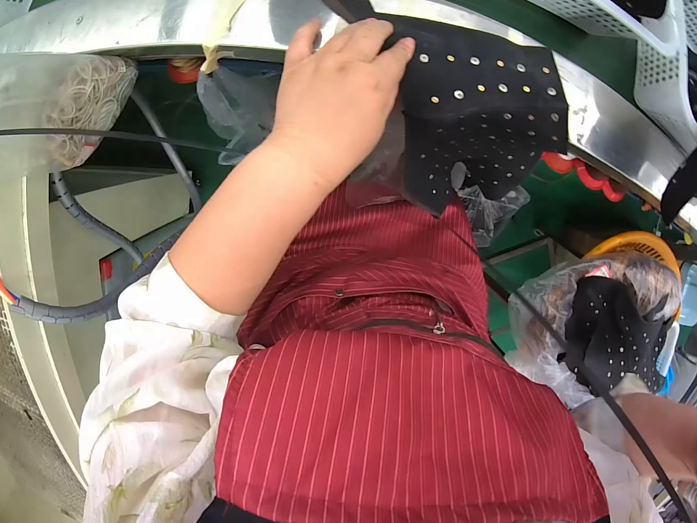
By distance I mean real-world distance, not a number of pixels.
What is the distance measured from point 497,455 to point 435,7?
13.42 inches

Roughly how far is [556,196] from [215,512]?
116.6 cm

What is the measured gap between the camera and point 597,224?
89.6 centimetres

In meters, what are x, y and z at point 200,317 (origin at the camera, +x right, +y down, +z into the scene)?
(-0.103, 0.038, 0.214)

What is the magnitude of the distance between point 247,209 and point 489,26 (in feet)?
0.866

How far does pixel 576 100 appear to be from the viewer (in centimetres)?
24.9

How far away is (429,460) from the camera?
0.147 meters

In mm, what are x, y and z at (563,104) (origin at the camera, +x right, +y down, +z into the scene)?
(186, -140, 222)

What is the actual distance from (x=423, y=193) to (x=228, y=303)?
30.3cm

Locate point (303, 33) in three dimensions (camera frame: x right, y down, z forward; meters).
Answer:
(-0.034, -0.167, 0.200)

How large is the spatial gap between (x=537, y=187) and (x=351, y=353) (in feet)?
3.511

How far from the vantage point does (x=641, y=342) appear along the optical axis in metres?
0.376

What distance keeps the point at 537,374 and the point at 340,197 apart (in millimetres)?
437

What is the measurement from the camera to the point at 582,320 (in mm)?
478

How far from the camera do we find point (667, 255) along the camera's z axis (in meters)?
0.499

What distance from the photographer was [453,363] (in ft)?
0.683

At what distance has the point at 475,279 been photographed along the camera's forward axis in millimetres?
499

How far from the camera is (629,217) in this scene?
0.952 metres
